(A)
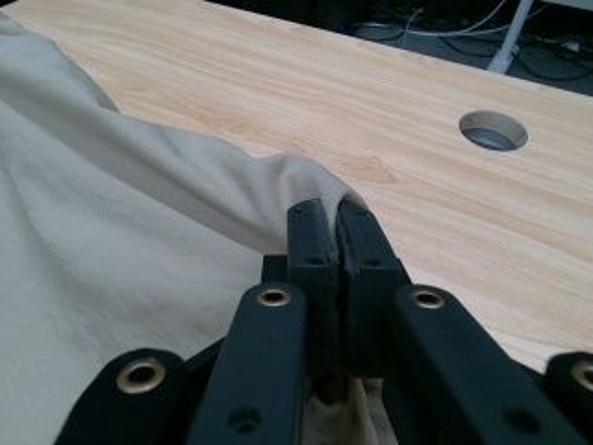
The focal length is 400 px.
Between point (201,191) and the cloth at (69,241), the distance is 6 cm.
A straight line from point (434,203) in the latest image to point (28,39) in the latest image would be 23 cm long.
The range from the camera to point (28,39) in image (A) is 18 cm.
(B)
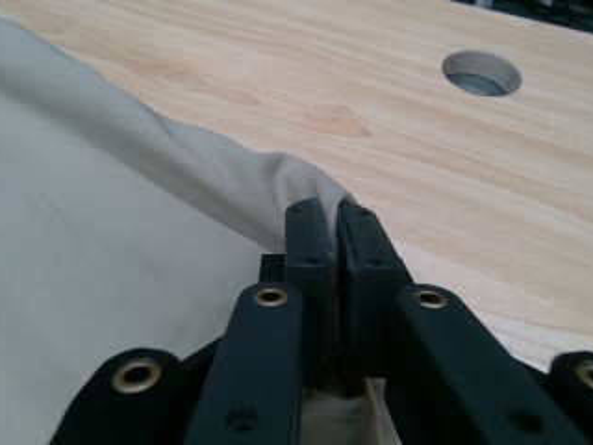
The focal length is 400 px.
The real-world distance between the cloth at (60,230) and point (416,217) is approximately 16 cm.
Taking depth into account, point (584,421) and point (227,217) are 13 cm apart.
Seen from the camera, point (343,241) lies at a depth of 9 cm.
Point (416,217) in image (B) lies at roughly 19 cm from the camera.
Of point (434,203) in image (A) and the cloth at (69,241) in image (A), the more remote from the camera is point (434,203) in image (A).
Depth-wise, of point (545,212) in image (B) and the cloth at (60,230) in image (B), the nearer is the cloth at (60,230) in image (B).
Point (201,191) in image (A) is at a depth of 15 cm.
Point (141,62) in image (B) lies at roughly 26 cm from the camera.
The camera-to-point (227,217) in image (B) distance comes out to 16 cm.
